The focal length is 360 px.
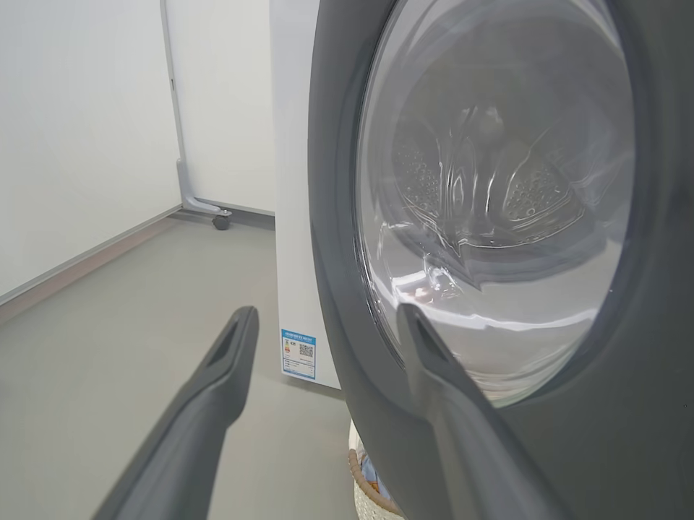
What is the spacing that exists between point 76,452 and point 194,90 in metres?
0.862

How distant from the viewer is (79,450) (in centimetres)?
47.0

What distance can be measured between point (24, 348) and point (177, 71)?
29.60 inches

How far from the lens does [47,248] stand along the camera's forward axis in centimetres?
70.2

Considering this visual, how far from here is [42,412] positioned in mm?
505

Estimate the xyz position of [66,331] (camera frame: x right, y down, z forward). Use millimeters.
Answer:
(-547, 140, 645)

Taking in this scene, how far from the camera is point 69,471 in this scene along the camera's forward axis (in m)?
0.445

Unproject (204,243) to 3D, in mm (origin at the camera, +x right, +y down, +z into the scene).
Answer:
(-406, -47, 984)

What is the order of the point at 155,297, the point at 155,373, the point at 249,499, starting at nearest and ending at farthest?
the point at 249,499, the point at 155,373, the point at 155,297

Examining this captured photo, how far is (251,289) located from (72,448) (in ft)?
1.464

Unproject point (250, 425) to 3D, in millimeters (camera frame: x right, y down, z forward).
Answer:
(-150, 258, 545)

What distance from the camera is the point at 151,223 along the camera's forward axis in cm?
97.6

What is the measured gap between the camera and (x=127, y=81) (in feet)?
2.586

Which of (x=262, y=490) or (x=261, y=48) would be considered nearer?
(x=262, y=490)

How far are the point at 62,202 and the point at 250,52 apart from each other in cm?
56.0

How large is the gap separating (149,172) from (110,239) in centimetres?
20.9

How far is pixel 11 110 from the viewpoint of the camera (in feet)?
1.876

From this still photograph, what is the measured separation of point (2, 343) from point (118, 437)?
0.345m

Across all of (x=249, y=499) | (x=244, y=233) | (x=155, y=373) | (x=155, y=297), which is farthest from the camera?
(x=244, y=233)

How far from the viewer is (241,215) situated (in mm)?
1075

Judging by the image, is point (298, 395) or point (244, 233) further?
point (244, 233)

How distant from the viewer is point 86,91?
69.8 cm

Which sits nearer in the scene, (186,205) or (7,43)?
(7,43)
